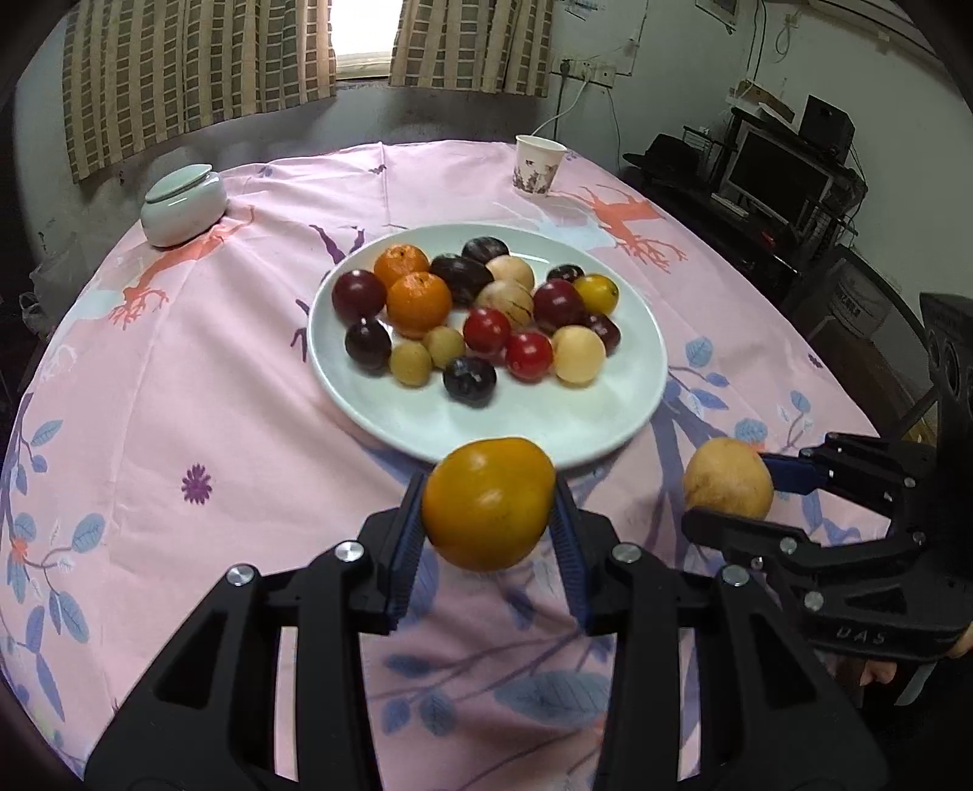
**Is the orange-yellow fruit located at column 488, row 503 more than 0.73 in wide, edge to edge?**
Yes.

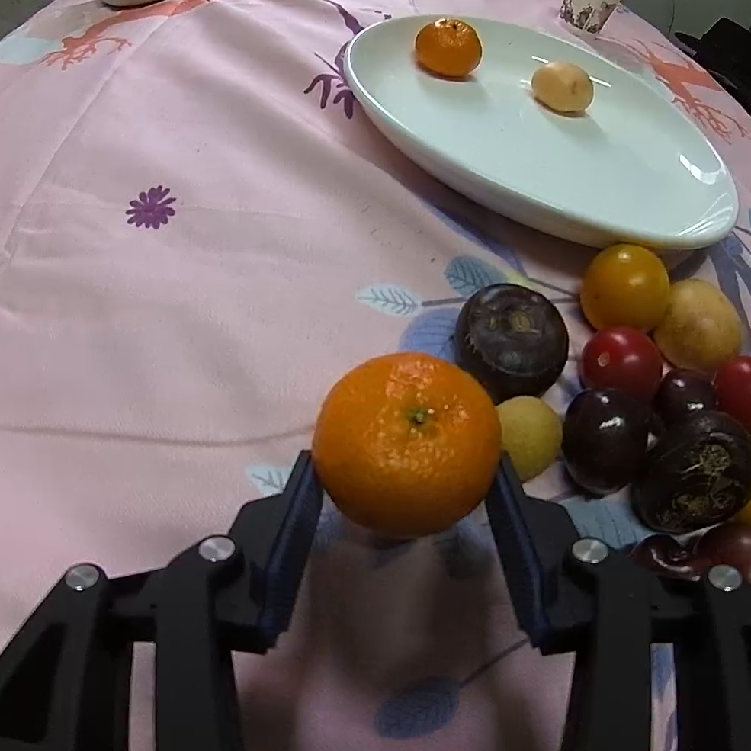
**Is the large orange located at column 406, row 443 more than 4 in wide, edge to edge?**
No.

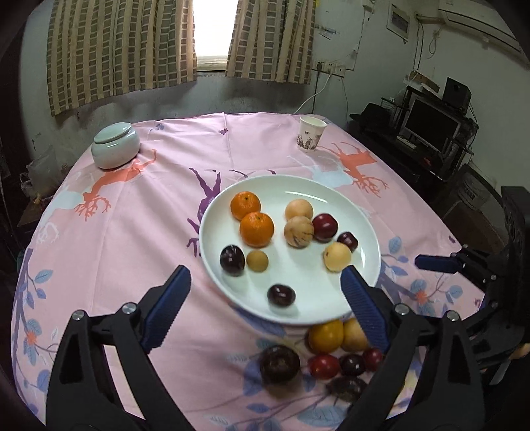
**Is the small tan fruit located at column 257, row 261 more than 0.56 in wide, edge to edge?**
Yes.

